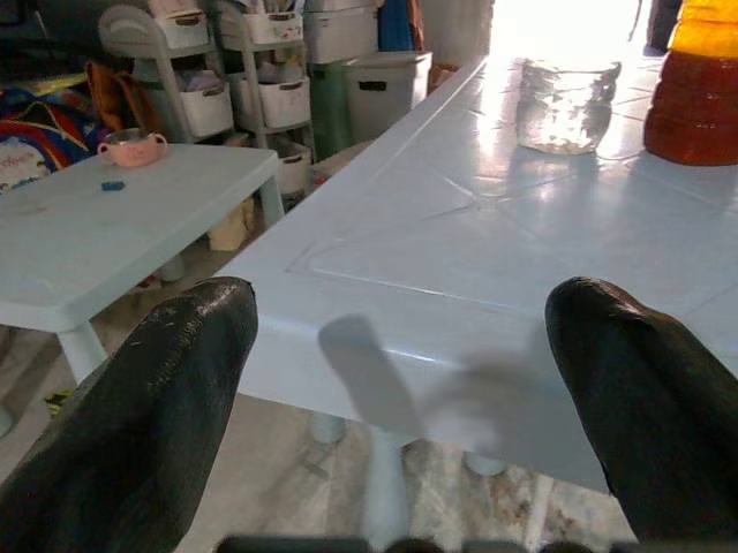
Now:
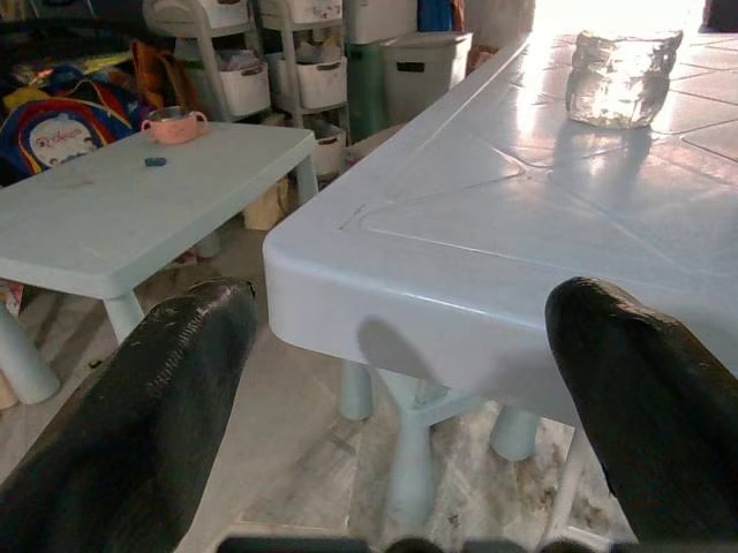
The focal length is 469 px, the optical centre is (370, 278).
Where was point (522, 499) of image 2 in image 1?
[497, 514]
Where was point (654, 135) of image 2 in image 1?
[600, 161]
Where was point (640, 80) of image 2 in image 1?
[583, 108]
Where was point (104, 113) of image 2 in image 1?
[58, 136]
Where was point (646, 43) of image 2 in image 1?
[587, 74]
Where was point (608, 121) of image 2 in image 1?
[556, 147]
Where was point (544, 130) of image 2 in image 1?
[497, 157]
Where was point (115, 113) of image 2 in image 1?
[70, 136]
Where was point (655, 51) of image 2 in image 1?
[596, 81]
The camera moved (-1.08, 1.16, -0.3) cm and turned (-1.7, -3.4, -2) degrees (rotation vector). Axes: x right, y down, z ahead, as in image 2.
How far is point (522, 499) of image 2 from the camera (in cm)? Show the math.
In image 1: (497, 514)
Lens distortion: small
With the camera's turn undone = (497, 514) rotated by (1.7, 3.4, 2) degrees = (517, 505)
Parallax in y = 505 - 499 = 6 px, too small to triangulate
Estimated depth ≈ 83.3 cm
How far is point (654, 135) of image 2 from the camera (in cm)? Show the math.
In image 1: (600, 161)
Lens distortion: small
With the camera's turn undone = (600, 161) rotated by (1.7, 3.4, 2) degrees = (642, 151)
Parallax in y = 151 - 135 = 16 px
Pixels from centre = 151 - 278 = -127 px
Depth = (focal length * move down - pixels from centre * move ahead) / parallax = (469 * 1.16 - (-127) * (-0.3)) / 16 = (544.04 - 38.1) / 16 = 505.94 / 16 = 31.6 cm
